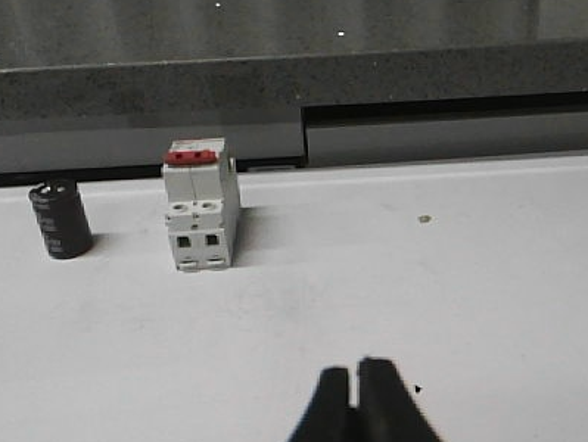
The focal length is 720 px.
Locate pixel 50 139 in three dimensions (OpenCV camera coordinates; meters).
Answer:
(-0.189, -0.064, 0.589)

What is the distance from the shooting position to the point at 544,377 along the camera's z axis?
0.358 metres

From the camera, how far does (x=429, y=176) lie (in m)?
0.555

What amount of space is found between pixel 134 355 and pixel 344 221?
174 mm

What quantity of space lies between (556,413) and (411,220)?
0.192 metres

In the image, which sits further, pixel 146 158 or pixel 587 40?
pixel 146 158

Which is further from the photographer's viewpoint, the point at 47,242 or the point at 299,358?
the point at 47,242

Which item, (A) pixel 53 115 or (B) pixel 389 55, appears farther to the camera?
(A) pixel 53 115

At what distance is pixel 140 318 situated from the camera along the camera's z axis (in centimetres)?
43.6

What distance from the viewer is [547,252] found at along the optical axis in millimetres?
451

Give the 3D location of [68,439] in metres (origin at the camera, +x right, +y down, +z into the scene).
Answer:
(-0.107, 0.105, 0.359)

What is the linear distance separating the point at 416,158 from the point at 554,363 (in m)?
0.256

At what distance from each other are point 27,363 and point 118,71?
8.92 inches

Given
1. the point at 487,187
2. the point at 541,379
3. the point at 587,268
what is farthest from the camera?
the point at 487,187

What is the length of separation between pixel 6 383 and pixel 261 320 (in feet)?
0.450

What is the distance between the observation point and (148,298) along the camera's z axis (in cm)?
45.3

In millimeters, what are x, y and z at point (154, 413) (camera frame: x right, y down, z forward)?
(-69, 95, 368)

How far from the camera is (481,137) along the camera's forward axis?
22.59 inches

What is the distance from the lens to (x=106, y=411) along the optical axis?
0.372 m

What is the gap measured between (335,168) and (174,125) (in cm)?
13.0

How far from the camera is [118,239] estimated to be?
517mm

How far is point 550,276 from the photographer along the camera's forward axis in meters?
0.430

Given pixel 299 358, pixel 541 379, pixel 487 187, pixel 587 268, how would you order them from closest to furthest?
1. pixel 541 379
2. pixel 299 358
3. pixel 587 268
4. pixel 487 187
